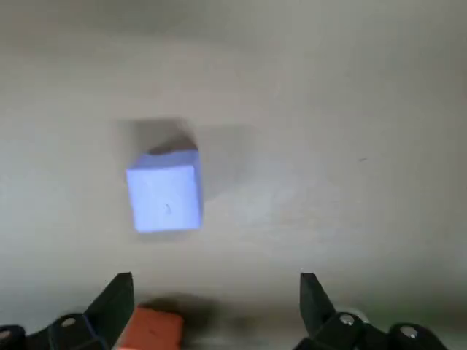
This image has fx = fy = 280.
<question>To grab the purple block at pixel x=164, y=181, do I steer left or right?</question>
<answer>left</answer>
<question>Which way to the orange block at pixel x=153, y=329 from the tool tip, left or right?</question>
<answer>left</answer>
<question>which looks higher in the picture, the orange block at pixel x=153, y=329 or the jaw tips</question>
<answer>the jaw tips</answer>
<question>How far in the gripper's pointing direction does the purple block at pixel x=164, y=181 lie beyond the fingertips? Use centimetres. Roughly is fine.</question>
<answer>8</answer>
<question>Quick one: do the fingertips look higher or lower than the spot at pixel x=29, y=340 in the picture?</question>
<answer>higher</answer>
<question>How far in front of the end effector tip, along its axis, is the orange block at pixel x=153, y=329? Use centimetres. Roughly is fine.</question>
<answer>16</answer>
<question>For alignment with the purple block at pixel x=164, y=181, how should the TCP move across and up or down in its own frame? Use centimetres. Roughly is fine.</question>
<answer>left by 5, up by 4</answer>
